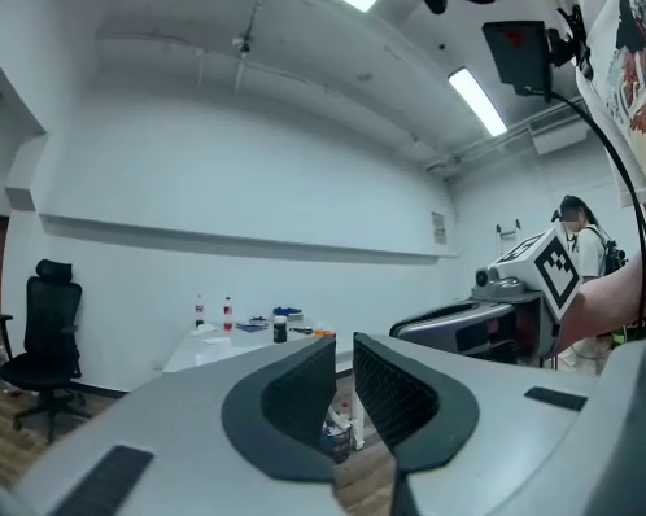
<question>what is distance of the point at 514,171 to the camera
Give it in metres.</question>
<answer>2.295 metres</answer>
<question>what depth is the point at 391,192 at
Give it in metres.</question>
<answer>2.567 metres</answer>
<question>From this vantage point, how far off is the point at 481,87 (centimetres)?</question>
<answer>110.7 centimetres</answer>
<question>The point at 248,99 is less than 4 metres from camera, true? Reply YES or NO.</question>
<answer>YES</answer>
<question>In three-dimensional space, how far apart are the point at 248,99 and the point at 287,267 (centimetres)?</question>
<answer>191.8 centimetres</answer>
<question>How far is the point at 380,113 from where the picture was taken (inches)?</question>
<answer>77.6 inches</answer>
